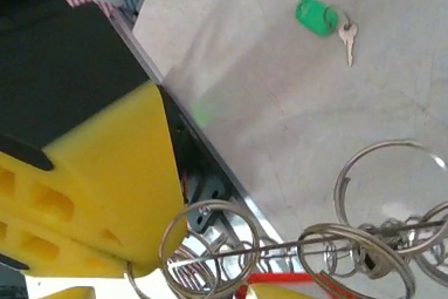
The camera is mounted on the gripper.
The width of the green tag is 2.3 cm.
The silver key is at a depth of 35.1 cm.
